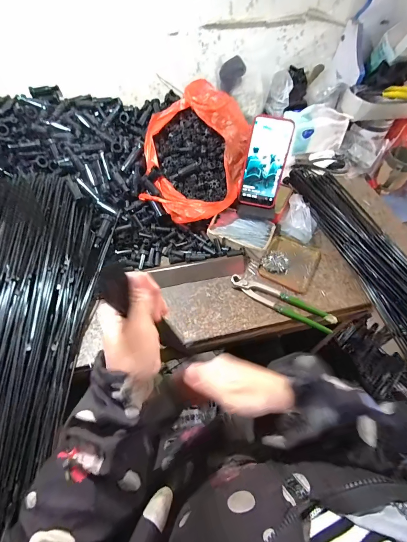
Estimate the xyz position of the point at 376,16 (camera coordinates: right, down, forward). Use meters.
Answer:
(0.461, -0.677, 0.730)

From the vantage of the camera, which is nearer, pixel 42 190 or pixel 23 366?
pixel 23 366

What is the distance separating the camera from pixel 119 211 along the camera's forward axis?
557mm

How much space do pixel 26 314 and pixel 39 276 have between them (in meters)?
0.066

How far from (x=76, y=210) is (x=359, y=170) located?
28.64 inches

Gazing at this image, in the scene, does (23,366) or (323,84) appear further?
(323,84)

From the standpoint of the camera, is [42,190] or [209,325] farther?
[42,190]

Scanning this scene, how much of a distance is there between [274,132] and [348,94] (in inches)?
14.94

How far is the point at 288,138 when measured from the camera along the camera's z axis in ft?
1.692

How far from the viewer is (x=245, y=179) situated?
0.566 metres

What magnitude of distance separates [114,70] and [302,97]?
1.631 feet

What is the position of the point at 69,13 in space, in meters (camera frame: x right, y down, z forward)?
(-0.280, -0.539, 0.575)

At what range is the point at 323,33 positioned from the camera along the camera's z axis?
0.734m

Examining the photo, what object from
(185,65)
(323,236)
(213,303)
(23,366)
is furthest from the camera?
(185,65)

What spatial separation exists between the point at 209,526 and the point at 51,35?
2.888 feet

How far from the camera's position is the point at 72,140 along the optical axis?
64.2 centimetres

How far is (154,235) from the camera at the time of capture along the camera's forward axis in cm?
56.4

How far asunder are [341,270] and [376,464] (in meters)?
0.383

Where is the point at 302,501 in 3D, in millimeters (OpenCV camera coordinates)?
(81, 191, 227)

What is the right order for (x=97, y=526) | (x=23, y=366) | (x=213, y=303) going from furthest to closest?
1. (x=213, y=303)
2. (x=23, y=366)
3. (x=97, y=526)

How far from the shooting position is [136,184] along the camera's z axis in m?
0.581

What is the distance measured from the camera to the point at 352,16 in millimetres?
719

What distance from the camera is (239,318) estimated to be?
503mm
